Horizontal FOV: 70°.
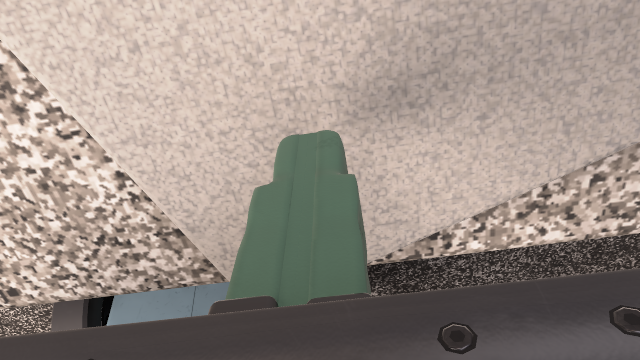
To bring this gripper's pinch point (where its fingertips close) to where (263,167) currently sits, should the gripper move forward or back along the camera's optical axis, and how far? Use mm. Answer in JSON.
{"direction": "forward", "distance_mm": 33}

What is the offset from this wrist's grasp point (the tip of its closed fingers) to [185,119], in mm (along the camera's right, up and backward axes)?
(-49, 16, -23)

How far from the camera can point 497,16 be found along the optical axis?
155 millimetres

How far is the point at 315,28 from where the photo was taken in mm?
157

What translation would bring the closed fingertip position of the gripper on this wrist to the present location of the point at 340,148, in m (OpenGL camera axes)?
(0.008, 0.002, 0.016)

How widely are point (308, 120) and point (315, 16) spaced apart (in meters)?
0.038

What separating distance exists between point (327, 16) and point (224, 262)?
4.66 inches

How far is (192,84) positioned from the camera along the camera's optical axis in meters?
0.168

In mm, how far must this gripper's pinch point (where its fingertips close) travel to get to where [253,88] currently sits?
38

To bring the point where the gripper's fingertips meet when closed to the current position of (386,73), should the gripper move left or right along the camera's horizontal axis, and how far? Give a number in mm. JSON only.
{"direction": "right", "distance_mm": 26}

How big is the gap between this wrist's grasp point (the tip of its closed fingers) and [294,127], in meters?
0.028

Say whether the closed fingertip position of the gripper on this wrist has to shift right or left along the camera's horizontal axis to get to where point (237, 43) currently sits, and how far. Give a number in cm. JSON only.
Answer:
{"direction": "left", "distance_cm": 2.7}

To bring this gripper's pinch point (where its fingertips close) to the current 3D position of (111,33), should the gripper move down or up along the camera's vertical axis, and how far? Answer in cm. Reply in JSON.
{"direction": "up", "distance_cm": 4.4}

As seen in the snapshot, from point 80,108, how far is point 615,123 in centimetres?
20.2

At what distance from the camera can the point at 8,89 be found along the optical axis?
0.183 m

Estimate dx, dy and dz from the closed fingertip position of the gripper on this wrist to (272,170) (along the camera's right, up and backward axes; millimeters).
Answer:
(-17, -3, -34)

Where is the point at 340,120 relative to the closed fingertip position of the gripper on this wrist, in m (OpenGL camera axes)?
(0.010, 0.016, -0.022)

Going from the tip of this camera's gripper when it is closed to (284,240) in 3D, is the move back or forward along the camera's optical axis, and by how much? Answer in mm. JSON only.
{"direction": "back", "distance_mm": 52}

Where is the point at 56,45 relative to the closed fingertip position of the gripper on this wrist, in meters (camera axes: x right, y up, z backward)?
(-0.091, 0.040, -0.009)

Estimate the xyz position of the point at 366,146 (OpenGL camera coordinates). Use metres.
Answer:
(0.018, 0.013, -0.180)
